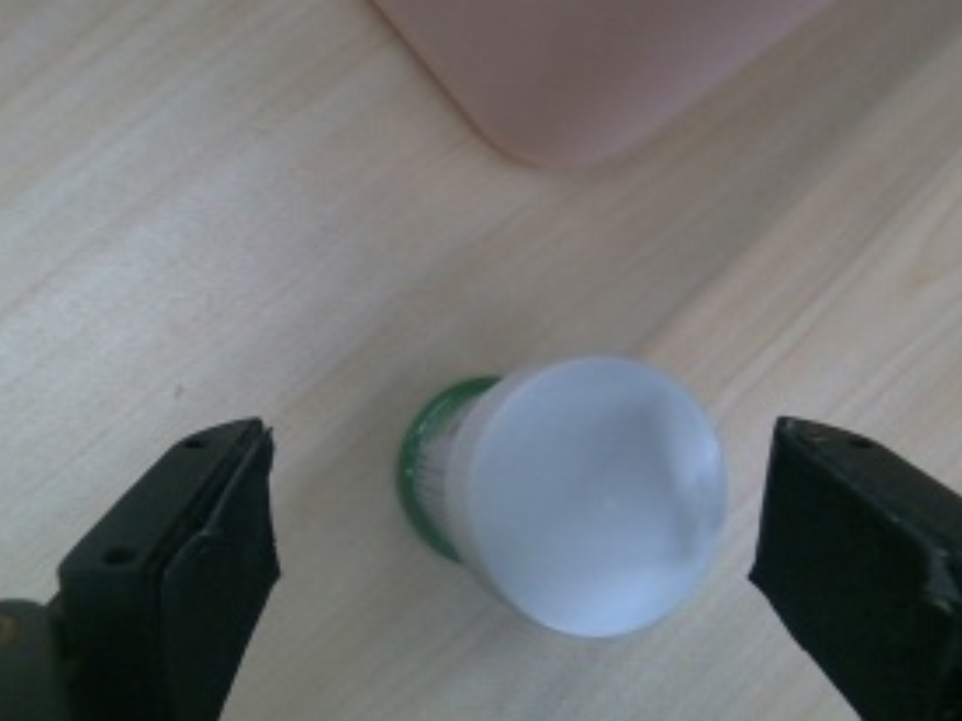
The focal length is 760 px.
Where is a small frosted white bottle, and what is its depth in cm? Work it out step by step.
Location: (582, 491)
Edges: (539, 369), (596, 640)
Apparent span = √((596 − 539)² + (640 − 369)²) = 277 px
Actual span ≈ 3.9 cm
Depth = focal length × actual span ÷ apparent span = 760 × 3.9 ÷ 277 = 10.7 cm
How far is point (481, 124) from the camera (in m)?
0.155
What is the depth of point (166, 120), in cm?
14.3
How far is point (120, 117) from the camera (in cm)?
14.1
